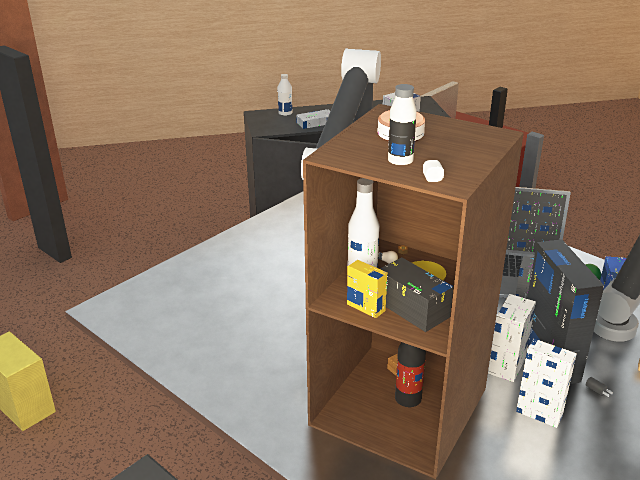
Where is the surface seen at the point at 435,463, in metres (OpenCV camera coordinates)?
(0.227, 0.439, 1.464)

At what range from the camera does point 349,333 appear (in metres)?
1.67

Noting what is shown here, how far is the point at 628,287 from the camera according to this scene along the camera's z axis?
177.8cm

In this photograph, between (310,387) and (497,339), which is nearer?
(310,387)

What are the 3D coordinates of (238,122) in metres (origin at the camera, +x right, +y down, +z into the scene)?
(-0.570, -0.822, 5.208)

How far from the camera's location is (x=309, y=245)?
54.12 inches

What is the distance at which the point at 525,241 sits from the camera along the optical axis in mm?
2151

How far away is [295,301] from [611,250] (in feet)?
8.18

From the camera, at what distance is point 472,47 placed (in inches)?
207.95

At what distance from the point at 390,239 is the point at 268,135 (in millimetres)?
1541

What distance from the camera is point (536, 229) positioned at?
213.1 centimetres

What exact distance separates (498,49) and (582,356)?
159.81 inches

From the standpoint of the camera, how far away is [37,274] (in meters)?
3.74

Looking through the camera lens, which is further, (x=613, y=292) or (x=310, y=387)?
(x=613, y=292)

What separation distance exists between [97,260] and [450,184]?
298.8 cm

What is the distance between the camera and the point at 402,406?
165.0 cm

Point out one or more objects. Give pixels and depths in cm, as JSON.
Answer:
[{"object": "charger", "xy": [433, 171], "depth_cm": 119.3}]

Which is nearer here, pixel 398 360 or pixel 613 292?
pixel 398 360
